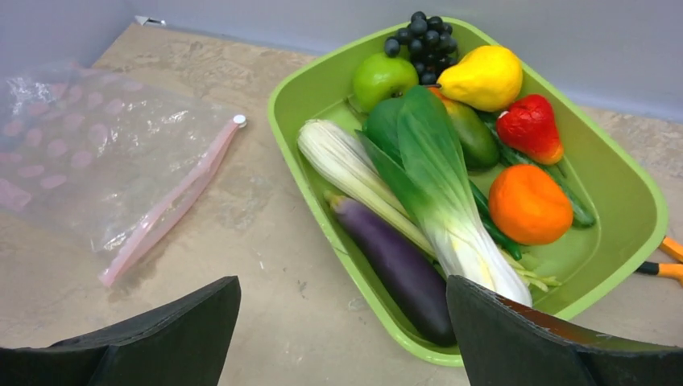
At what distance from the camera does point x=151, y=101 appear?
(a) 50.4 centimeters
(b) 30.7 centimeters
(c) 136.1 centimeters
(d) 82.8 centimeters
(a) 50.4 centimeters
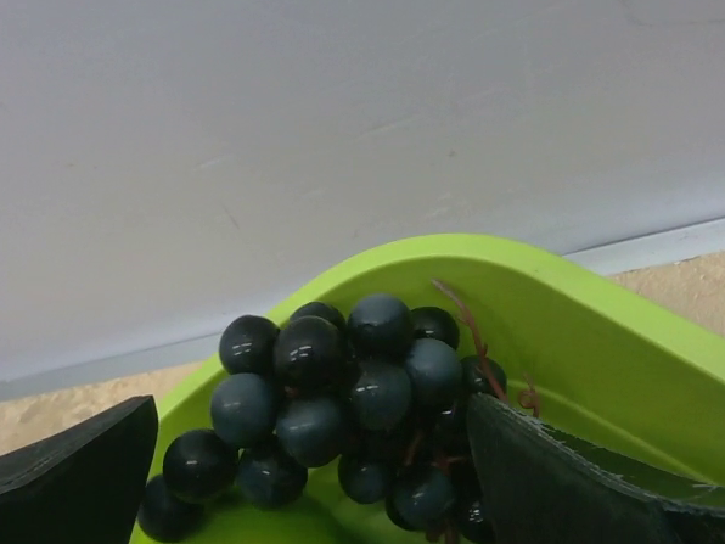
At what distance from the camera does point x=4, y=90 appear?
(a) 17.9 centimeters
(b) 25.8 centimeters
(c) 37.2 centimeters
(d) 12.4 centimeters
(a) 17.9 centimeters
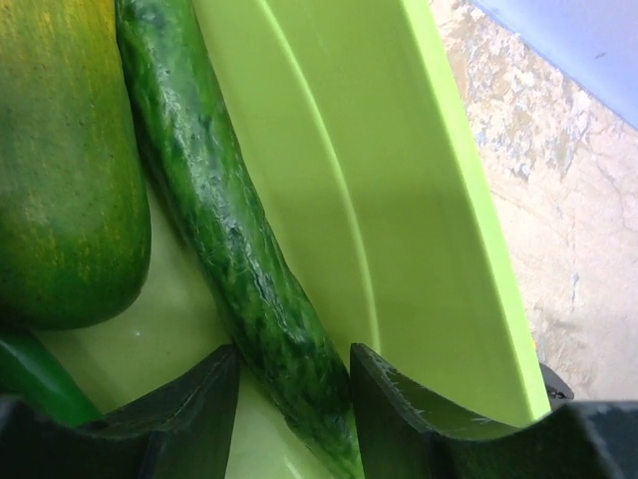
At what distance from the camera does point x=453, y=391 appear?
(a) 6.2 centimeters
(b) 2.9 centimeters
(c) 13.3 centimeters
(c) 13.3 centimeters
